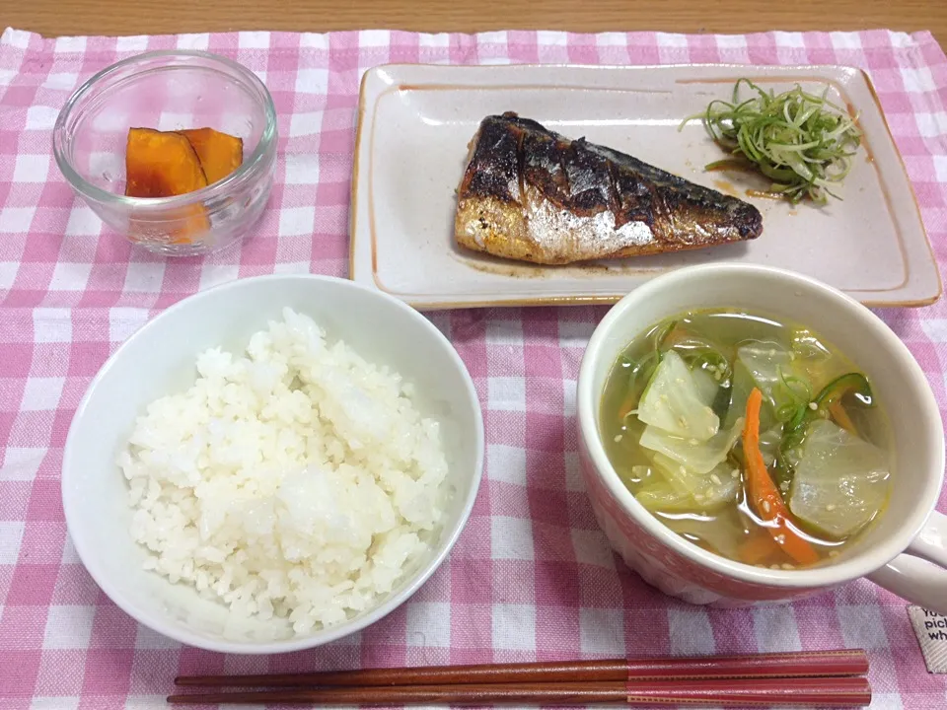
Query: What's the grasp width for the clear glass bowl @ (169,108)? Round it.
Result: Around 3 inches.
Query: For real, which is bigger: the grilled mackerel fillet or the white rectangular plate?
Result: The white rectangular plate.
